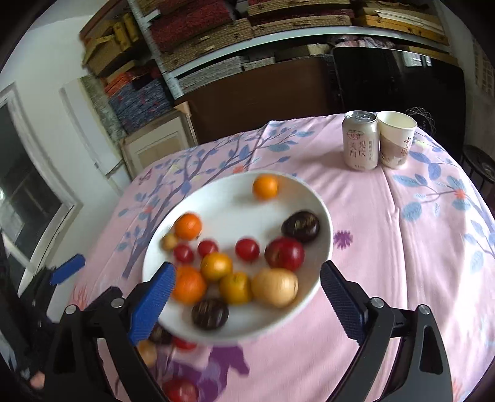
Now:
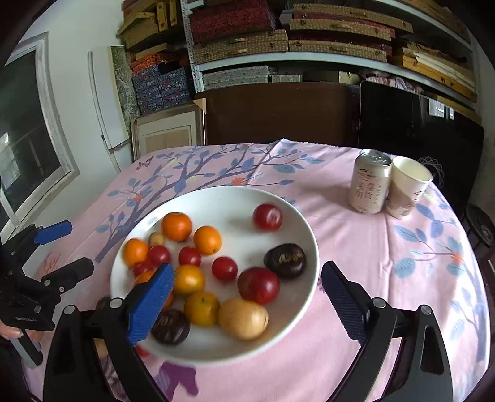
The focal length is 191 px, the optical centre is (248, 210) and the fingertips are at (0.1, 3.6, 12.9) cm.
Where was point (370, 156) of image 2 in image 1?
[355, 116]
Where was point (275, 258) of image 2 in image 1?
[291, 227]
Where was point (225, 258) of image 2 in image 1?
[245, 239]
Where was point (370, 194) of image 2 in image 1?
[363, 152]
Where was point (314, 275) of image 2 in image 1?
[329, 235]
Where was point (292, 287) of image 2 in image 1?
[313, 248]
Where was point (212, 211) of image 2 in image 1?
[221, 201]
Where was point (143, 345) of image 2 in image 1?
[188, 336]
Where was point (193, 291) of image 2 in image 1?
[223, 275]
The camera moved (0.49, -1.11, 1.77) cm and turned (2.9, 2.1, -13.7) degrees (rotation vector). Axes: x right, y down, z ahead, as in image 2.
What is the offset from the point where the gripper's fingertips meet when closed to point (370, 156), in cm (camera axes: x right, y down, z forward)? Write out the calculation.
Same point in image 1: (355, 116)
Lens distortion: too large to triangulate
Estimated depth ~ 23.3 cm
Right of the camera ~ 18.0 cm
Down from the camera ~ -8.1 cm
Offset = (right, down, depth) - fingertips = (18.0, -8.1, 23.3) - (0.1, 3.6, 12.9) = (17.9, -11.7, 10.4) cm
Is that point where the fingertips would close? no
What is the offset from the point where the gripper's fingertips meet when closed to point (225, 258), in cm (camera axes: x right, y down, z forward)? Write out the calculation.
Same point in image 1: (245, 239)
Lens distortion: too large to triangulate
Estimated depth ~ 20.1 cm
Right of the camera = (x - centre x) * depth / focal length = (225 - 248) * 20.1 / 191 = -2.4 cm
Down from the camera = (y - centre y) * depth / focal length = (258 - 210) * 20.1 / 191 = 5.1 cm
Offset = (right, down, depth) - fingertips = (-2.4, 5.1, 20.1) - (0.1, 3.6, 12.9) = (-2.5, 1.5, 7.2) cm
Is that point where the fingertips would close? no
